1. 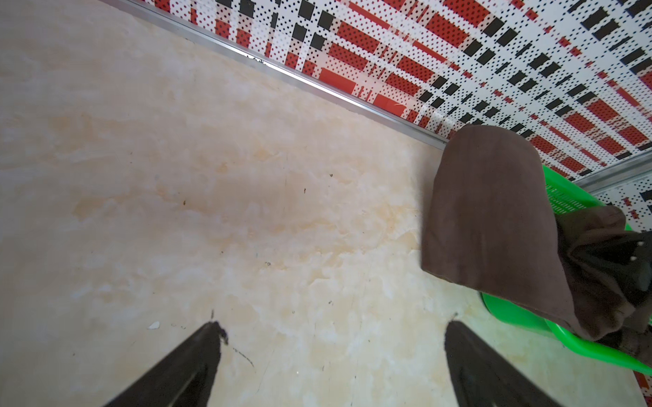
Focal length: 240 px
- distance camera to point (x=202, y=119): 28.0 centimeters
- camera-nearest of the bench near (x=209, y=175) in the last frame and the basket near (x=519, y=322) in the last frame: the bench
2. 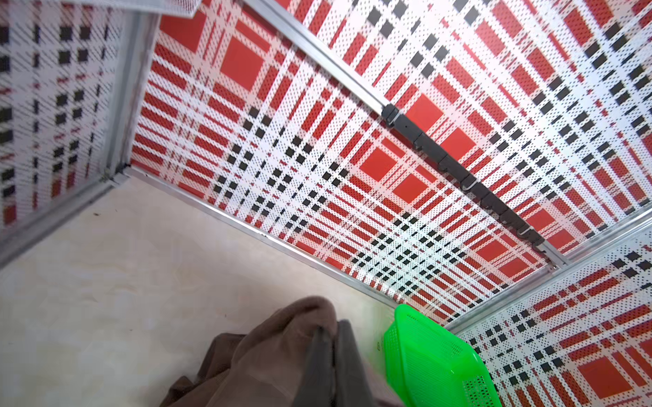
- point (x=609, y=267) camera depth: 64.8 centimeters
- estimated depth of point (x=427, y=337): 72.8 centimeters
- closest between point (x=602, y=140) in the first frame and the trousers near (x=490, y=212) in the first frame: the trousers near (x=490, y=212) in the first frame
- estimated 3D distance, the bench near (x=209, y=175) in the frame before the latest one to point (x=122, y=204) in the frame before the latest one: 7.7 centimeters
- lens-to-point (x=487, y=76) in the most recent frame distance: 46.4 centimeters
